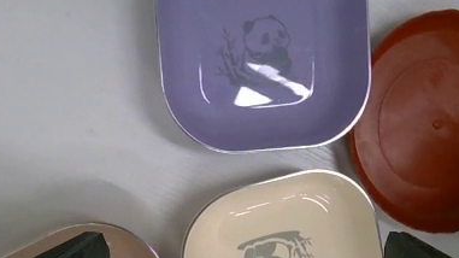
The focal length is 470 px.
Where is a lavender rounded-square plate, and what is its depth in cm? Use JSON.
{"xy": [263, 17], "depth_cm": 33.3}
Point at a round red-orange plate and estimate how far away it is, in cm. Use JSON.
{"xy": [449, 119], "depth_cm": 38.2}
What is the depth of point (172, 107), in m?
0.303
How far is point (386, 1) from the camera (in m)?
0.356
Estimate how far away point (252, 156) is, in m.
0.346
